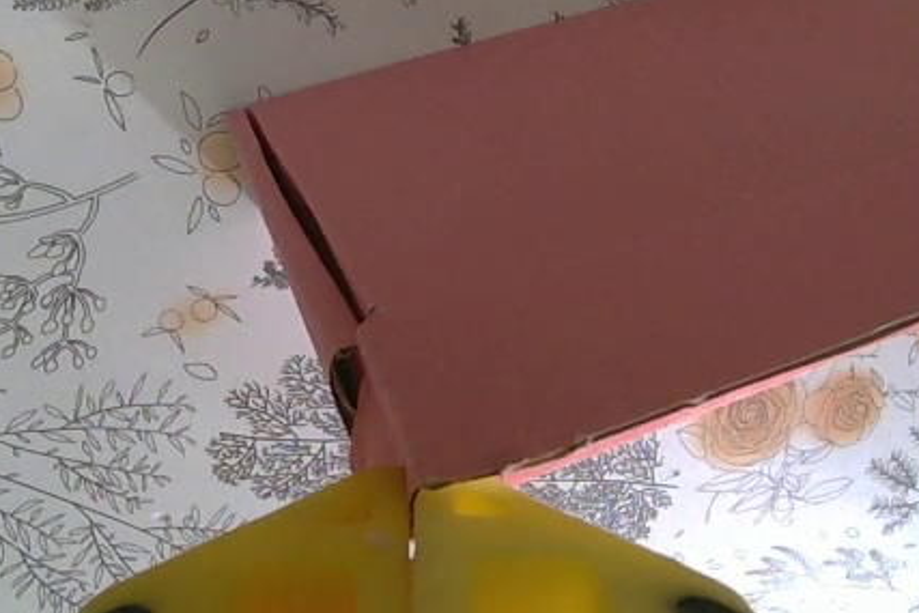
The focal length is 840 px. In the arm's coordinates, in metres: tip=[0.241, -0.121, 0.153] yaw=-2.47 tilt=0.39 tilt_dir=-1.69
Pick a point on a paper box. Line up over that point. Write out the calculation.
Paper box: pixel (571, 231)
Where the gripper would land: (264, 241)
Gap right in the picture ≈ 0.031 m
Gap up in the picture ≈ 0.024 m
Picture right, in the arm's axes = (cos(yaw), sin(yaw)) = (cos(-2.47), sin(-2.47)) = (-0.783, -0.622)
Picture up, in the arm's axes = (-sin(yaw), cos(yaw)) = (0.622, -0.783)
Move = gap right × picture right + gap up × picture up = 0.031 × (-0.783, -0.622) + 0.024 × (0.622, -0.783) = (-0.009, -0.038) m
Target = tip + move = (0.241, -0.121) + (-0.009, -0.038) = (0.232, -0.159) m
Distance to move = √((-0.009)² + (-0.038)²) = 0.039 m
Already lined up (within 0.02 m)? 0.039 ≥ 0.02, so no
